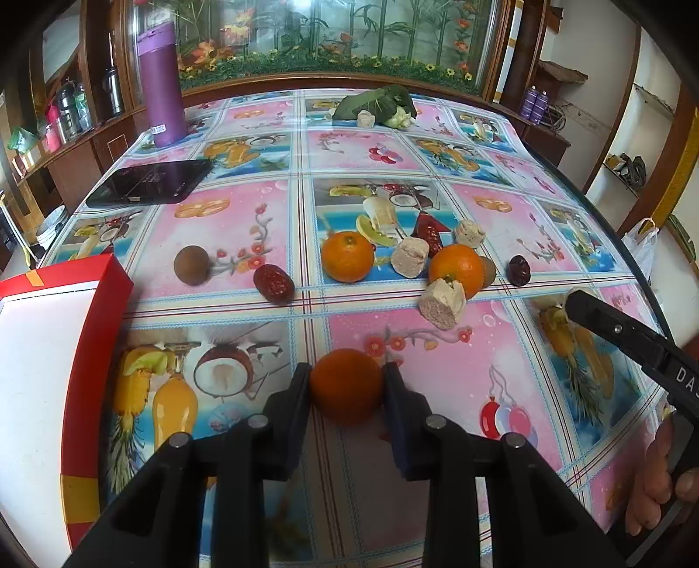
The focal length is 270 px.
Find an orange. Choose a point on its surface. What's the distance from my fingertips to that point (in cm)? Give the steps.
Where the fingertips would meet: at (345, 371), depth ~ 13.1 cm
Orange: at (347, 386), depth ~ 9.8 cm
Ahead = object depth - fingertip depth = 9.8 - 13.1 = -3.3 cm
Right of the fingertips ~ 0.1 cm
Down from the fingertips ~ -0.3 cm
Total distance = sqrt(ahead**2 + right**2 + down**2) = sqrt((-3.3)**2 + 0.1**2 + (-0.3)**2) = 3.3 cm
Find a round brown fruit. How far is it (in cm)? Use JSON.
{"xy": [192, 264], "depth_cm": 14.5}
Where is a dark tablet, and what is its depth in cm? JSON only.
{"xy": [150, 187], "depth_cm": 20.7}
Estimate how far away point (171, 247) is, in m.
0.17
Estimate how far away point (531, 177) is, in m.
0.33
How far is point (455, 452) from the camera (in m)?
0.06
